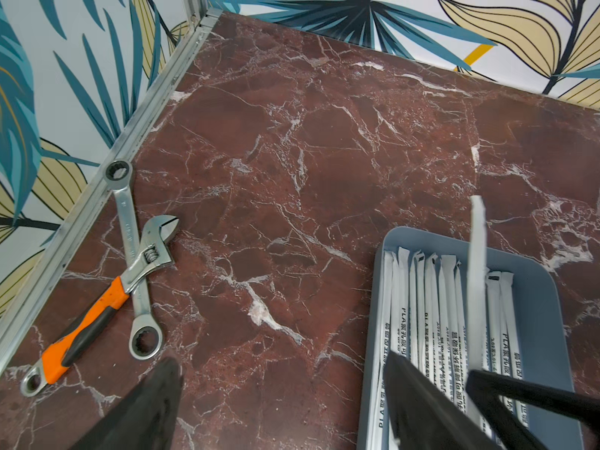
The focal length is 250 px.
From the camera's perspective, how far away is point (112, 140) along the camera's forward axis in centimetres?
37.6

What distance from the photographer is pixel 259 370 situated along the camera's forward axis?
25.5cm

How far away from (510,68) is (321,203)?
427 millimetres

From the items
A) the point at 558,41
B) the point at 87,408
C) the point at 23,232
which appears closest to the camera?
the point at 87,408

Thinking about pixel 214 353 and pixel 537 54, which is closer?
pixel 214 353

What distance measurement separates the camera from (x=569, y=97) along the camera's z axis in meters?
0.485

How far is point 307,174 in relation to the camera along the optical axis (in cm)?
34.6

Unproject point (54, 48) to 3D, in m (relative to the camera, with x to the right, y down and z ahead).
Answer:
(-0.276, -0.186, 0.263)

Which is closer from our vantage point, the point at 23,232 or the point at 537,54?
the point at 23,232

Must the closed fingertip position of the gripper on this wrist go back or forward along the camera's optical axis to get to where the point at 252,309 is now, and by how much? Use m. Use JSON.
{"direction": "forward", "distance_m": 0.180}

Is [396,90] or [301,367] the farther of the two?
[396,90]

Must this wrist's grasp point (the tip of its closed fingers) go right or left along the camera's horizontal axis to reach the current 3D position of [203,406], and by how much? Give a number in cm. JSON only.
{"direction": "left", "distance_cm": 8.6}

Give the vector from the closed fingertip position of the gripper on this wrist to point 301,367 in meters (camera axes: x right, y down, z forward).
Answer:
(0.007, 0.087, 0.166)

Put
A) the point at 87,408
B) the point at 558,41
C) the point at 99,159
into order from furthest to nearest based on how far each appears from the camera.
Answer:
the point at 558,41, the point at 99,159, the point at 87,408

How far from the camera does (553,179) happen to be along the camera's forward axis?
391 millimetres

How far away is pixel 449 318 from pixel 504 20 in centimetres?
43.6

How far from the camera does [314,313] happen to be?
0.925 feet

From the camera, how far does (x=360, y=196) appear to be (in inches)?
13.51

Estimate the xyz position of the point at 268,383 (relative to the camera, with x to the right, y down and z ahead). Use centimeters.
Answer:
(-3.3, 14.8, 25.2)

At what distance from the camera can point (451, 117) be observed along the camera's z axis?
1.360 feet

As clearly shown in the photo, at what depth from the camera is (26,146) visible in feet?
0.850

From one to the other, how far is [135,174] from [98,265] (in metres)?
0.115

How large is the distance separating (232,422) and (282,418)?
48 mm

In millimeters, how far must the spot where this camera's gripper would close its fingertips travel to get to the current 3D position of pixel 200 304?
205

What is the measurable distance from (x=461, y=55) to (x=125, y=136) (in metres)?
0.585

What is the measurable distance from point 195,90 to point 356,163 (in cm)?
26.6

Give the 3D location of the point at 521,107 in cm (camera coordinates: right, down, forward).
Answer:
(36.1, -18.0, 44.0)
